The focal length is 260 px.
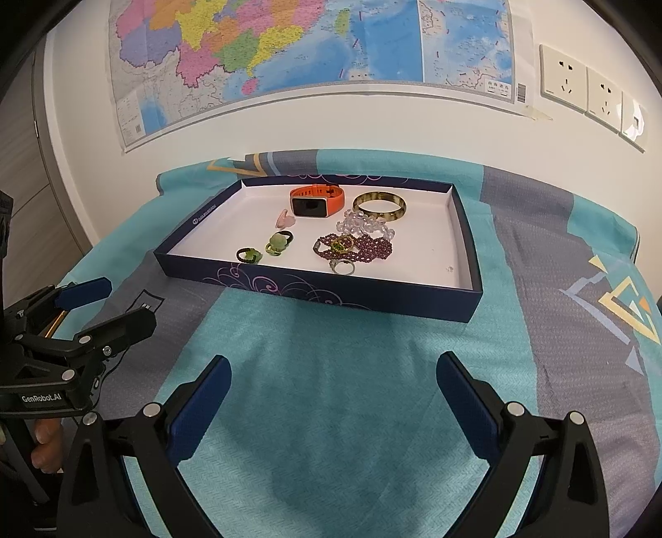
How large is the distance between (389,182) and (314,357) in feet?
0.759

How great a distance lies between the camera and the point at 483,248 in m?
0.220

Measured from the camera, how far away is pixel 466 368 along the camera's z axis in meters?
0.139

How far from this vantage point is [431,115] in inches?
10.99

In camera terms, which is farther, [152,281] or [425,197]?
[425,197]

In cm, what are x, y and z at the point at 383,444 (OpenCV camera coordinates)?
(2.7, 8.4, 11.3)

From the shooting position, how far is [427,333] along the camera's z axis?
0.530 feet

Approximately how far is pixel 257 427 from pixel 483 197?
1.264 ft

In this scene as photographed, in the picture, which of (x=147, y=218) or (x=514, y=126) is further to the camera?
(x=147, y=218)

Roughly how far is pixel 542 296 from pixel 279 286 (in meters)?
0.228

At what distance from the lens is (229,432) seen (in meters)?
0.123

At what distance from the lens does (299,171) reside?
38.5 cm

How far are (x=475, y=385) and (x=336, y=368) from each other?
9.0 cm

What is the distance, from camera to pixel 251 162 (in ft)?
1.309

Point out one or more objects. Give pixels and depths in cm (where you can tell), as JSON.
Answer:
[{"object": "map", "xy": [310, 46]}, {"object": "mottled bangle", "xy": [380, 206]}, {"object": "orange smartwatch", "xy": [317, 201], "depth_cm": 26.7}, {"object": "silver ring", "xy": [344, 267]}, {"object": "shallow dark blue box", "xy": [315, 286], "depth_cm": 17.8}, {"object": "purple bead strand", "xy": [360, 246]}]

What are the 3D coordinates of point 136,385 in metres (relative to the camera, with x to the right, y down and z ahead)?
(-0.154, 0.077, 0.143)

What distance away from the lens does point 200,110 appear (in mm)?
363

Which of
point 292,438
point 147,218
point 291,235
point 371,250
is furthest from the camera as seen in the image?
point 147,218
